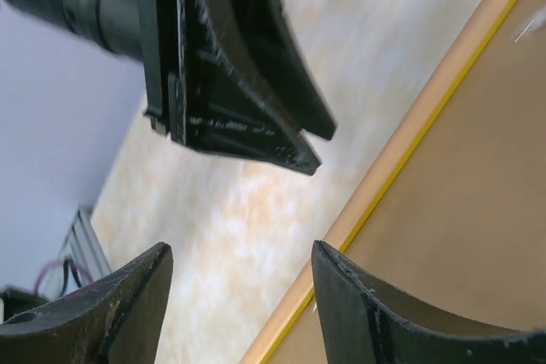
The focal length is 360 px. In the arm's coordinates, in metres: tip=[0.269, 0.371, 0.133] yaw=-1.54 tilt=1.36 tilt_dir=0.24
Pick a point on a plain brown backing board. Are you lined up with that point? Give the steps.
Plain brown backing board: at (478, 236)
Going straight down, the gripper lands at: (377, 284)
Offset right in the picture ≈ 0.063 m
Offset up in the picture ≈ 0.018 m
Picture right, in the arm's axes = (cos(yaw), sin(yaw)) = (cos(-1.54), sin(-1.54)) = (0.031, -1.000)
Picture up, in the arm's axes = (-sin(yaw), cos(yaw)) = (1.000, 0.031)
Move = offset right × picture right + offset up × picture up = 0.063 × (0.031, -1.000) + 0.018 × (1.000, 0.031) = (0.020, -0.062) m
New position = tip + move = (0.269, 0.371) + (0.020, -0.062) = (0.289, 0.309) m
Distance to move = √(0.020² + (-0.062)²) = 0.065 m
Lined up (within 0.02 m)? 0.065 ≥ 0.02, so no
